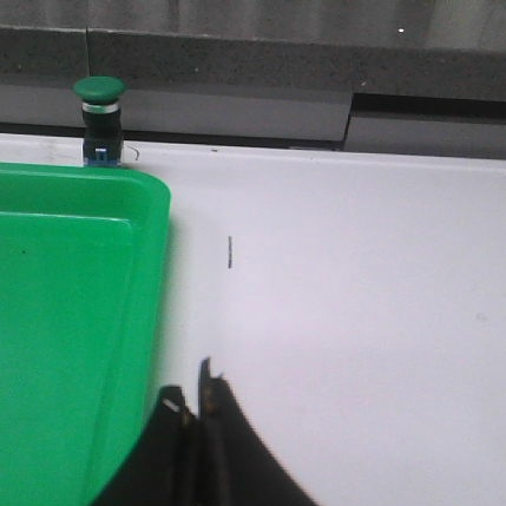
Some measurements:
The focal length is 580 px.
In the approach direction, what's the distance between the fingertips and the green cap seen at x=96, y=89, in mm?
340
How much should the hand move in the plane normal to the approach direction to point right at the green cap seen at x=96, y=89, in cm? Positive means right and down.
[-7.0, -4.5]
